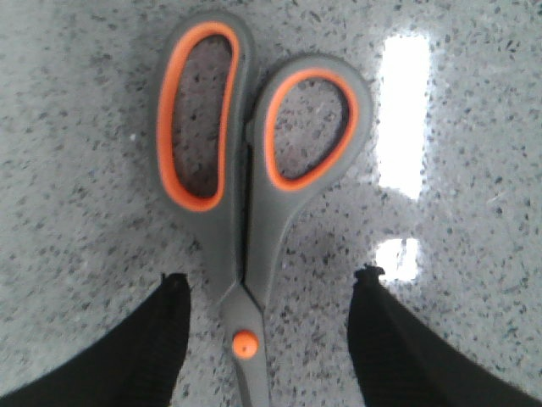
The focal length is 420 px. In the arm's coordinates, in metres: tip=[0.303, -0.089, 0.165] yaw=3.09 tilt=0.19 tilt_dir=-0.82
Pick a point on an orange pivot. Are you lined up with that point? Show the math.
Orange pivot: pixel (246, 344)
Where the gripper would land: (283, 251)
Offset right in the image ≈ -0.012 m
Offset up in the image ≈ -0.038 m
Image right, in the arm's axes = (cos(yaw), sin(yaw)) = (cos(3.09), sin(3.09)) = (-0.999, 0.052)
Image up, in the arm's axes = (-sin(yaw), cos(yaw)) = (-0.052, -0.999)
Move = offset right × image right + offset up × image up = -0.012 × (-0.999, 0.052) + (-0.038) × (-0.052, -0.999) = (0.014, 0.037) m
Goal = tip + move = (0.303, -0.089) + (0.014, 0.037) = (0.317, -0.052) m
Length of the move = √(0.014² + 0.037²) = 0.040 m
Lined up (within 0.02 m)? 0.040 ≥ 0.02, so no
